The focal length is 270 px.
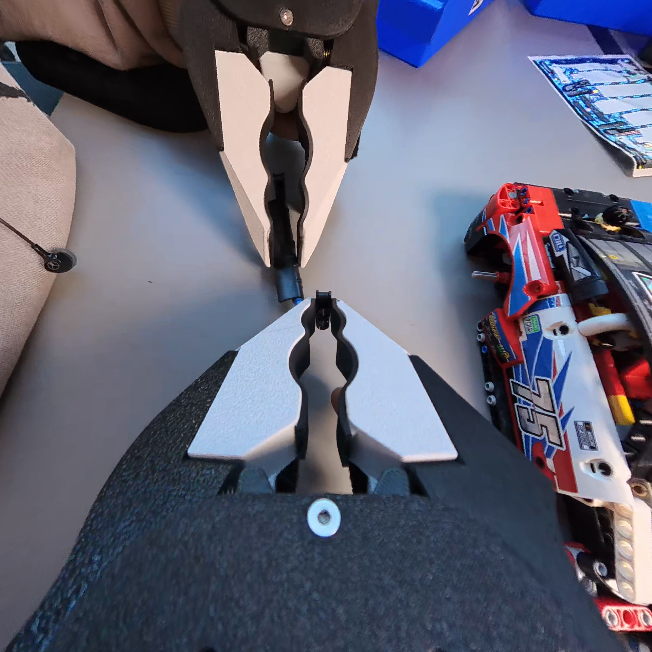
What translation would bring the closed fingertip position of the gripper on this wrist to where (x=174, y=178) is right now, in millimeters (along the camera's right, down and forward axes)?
(-114, -96, 53)

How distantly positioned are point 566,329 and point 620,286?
2.9 centimetres

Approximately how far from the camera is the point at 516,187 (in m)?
0.185

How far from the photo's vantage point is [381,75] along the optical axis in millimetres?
283

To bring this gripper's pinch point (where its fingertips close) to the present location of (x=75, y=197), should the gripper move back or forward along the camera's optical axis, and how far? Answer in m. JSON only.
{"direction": "forward", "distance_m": 0.037}

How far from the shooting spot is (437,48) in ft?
0.972

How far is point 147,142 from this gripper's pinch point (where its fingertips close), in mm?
201

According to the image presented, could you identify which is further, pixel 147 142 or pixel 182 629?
pixel 147 142

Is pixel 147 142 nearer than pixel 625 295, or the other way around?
pixel 625 295

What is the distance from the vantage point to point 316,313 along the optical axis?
0.143 metres

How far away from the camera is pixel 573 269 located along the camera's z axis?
0.142 m

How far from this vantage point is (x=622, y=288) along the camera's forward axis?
12.4cm

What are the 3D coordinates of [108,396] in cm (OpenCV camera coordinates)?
(-11.7, 3.8, 14.7)

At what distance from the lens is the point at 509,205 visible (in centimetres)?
17.8

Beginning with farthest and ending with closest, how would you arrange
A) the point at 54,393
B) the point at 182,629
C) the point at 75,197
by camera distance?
the point at 75,197
the point at 54,393
the point at 182,629

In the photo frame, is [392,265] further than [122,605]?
Yes

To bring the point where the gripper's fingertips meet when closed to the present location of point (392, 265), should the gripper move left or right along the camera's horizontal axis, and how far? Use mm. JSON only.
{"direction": "right", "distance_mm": 48}

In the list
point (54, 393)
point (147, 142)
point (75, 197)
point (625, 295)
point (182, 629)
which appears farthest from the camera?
point (147, 142)

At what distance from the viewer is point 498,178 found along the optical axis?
24.6 centimetres

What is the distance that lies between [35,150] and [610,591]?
380mm

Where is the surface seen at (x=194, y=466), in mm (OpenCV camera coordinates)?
(-30, 31, 62)

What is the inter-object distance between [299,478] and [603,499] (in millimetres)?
133

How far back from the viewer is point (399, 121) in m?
0.259

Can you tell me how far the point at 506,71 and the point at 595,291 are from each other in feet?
1.101

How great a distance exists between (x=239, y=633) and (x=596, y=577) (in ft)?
0.542

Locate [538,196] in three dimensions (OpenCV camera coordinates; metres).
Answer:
(0.134, -0.082, 0.173)

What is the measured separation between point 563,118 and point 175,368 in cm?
43.9
